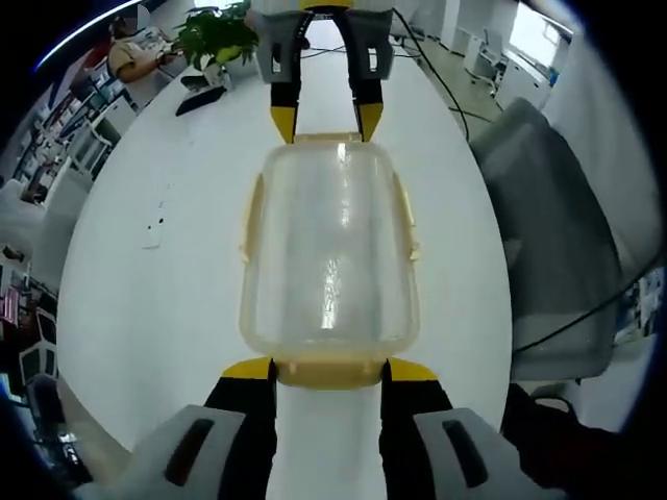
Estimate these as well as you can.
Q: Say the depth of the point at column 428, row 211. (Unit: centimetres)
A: 28.8 cm.
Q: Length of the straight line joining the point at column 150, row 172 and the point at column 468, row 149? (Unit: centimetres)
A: 71.0 cm.
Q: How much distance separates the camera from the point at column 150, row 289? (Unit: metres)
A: 0.273 m.
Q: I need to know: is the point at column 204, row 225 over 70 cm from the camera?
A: No.
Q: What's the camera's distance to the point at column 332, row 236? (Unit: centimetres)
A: 14.3 cm.
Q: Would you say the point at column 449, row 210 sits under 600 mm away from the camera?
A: Yes.
